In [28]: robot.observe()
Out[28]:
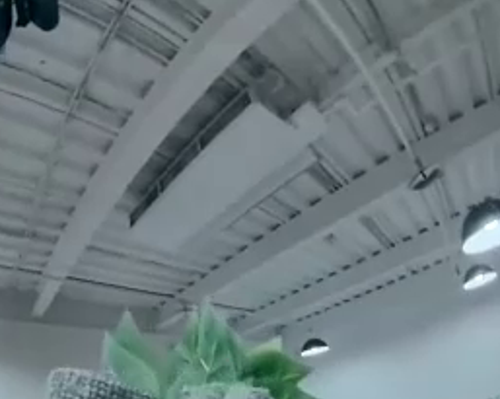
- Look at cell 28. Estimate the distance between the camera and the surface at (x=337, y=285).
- 4.50 m.
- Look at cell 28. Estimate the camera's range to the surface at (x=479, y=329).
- 3.93 m.
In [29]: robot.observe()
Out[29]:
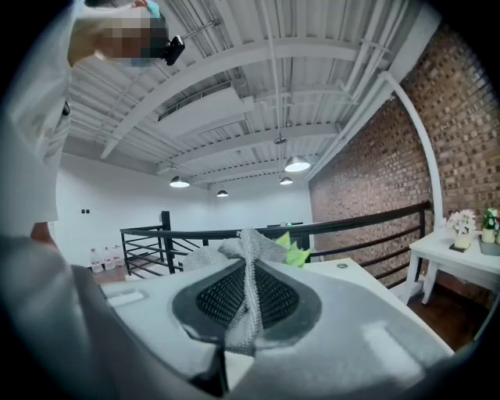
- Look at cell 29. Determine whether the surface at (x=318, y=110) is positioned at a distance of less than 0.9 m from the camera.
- No.
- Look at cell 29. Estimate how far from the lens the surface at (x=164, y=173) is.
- 3.63 m.
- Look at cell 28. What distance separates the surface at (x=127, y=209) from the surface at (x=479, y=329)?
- 5.42 m.
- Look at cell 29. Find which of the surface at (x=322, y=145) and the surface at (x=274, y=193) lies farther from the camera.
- The surface at (x=274, y=193).
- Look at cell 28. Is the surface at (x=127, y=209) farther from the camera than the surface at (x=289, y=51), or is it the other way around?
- The surface at (x=127, y=209).
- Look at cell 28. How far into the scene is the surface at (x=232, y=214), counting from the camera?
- 2.41 m.
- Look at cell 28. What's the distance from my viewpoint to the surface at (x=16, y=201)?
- 2.09 m.
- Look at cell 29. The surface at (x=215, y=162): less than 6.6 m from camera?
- Yes.
